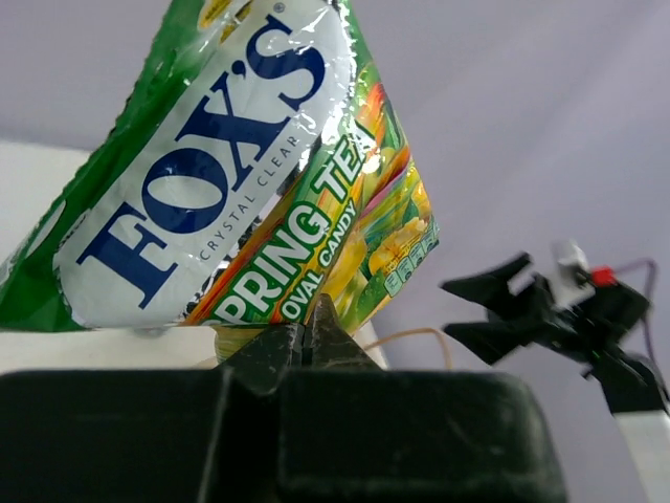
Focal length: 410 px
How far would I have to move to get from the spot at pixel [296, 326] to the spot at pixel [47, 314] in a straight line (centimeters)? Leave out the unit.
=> 5.7
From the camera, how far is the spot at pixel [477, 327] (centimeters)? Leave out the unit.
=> 51.7
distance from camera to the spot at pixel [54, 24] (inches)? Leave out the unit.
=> 17.3
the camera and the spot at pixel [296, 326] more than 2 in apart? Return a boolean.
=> true
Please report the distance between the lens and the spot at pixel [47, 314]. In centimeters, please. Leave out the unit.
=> 8.9
